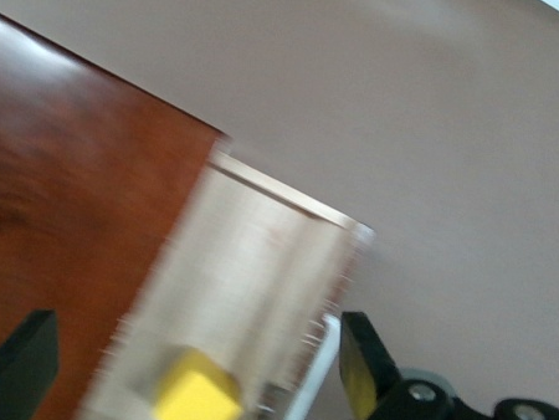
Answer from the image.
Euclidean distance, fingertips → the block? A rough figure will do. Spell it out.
Twenty-four centimetres.
